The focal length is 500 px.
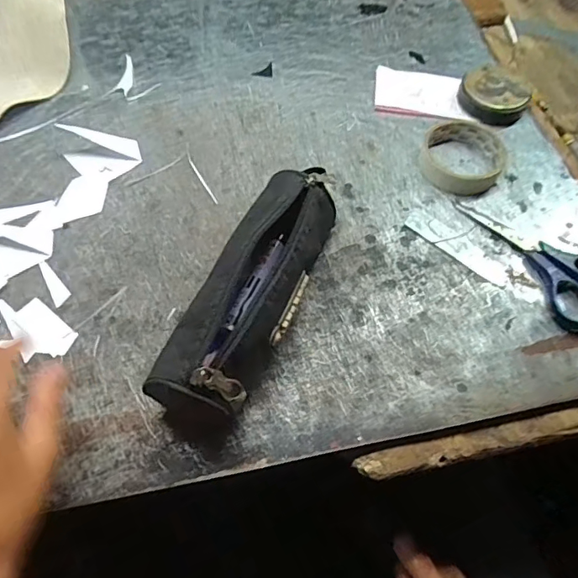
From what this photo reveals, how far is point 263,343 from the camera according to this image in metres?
0.36

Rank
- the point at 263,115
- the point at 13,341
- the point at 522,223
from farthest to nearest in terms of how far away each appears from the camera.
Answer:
the point at 263,115 > the point at 522,223 > the point at 13,341

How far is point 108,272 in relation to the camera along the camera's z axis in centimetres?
44.6

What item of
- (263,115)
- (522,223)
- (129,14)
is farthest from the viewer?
(129,14)

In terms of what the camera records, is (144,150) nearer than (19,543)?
No

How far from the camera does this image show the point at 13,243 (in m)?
0.45

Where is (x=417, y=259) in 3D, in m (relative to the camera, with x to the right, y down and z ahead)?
(0.119, -0.028, 0.459)

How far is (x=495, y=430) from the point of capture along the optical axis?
380mm

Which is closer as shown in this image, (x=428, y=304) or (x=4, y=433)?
(x=4, y=433)

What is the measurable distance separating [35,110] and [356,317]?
0.41m

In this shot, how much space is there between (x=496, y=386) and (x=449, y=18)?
0.51 metres

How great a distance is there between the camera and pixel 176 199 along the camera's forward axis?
0.49 metres

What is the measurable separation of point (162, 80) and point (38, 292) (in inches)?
11.24

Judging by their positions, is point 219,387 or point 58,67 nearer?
point 219,387

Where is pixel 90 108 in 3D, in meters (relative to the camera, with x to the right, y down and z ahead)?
(-0.215, -0.195, 0.543)

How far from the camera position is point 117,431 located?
0.38m

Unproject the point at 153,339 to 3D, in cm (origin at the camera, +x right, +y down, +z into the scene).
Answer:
(-11.2, 4.2, 41.5)

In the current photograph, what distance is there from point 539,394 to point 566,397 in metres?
0.02

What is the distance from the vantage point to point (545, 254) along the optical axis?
1.476ft

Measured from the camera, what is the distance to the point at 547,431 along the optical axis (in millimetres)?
382

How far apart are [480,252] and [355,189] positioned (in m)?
0.14

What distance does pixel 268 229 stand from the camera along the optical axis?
0.37 meters

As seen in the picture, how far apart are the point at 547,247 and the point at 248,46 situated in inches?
16.28
